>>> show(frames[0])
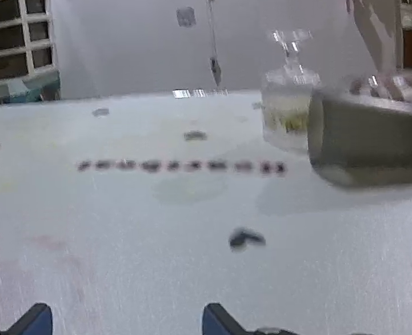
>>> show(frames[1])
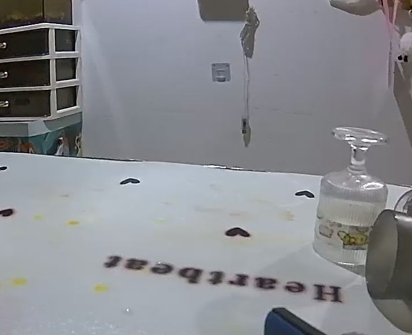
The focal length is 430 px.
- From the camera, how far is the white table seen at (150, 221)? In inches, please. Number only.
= 18.3
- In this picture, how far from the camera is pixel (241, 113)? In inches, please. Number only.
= 48.5
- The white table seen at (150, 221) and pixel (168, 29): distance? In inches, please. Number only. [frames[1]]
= 34.8
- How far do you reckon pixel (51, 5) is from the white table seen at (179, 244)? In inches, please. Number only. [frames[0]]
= 49.5
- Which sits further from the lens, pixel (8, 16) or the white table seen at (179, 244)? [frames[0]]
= pixel (8, 16)
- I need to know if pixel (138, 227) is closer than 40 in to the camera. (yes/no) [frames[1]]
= yes
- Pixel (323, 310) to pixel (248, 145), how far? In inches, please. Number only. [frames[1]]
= 37.7
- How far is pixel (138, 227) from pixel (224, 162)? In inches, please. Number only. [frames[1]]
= 33.1
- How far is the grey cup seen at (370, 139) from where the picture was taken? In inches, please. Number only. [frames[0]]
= 13.9
